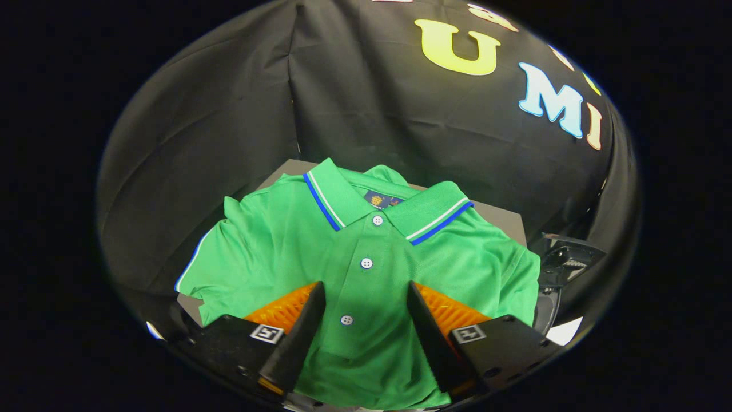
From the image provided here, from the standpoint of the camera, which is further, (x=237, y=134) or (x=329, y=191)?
(x=237, y=134)

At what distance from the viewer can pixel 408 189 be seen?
20.2 centimetres

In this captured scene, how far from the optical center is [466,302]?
109mm

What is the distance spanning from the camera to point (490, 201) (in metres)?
0.741

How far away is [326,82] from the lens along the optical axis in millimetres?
495

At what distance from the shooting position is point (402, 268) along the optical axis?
13.6 centimetres

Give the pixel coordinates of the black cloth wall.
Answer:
[229, 114]

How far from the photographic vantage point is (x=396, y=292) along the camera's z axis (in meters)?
0.123

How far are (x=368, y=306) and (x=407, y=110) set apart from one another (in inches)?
27.22

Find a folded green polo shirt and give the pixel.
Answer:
(366, 252)

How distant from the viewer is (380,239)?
0.153 meters

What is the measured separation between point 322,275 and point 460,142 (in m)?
0.709

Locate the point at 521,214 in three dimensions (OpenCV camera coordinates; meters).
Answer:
(0.789, 0.034, 0.720)

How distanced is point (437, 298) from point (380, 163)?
2.405 ft

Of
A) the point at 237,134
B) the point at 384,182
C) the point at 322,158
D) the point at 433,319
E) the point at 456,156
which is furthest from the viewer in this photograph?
the point at 322,158

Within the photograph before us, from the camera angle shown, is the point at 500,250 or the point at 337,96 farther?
the point at 337,96

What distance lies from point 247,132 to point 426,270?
2.212 feet

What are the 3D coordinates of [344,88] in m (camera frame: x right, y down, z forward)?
(-0.097, -0.502, 0.521)

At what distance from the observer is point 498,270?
0.123 meters
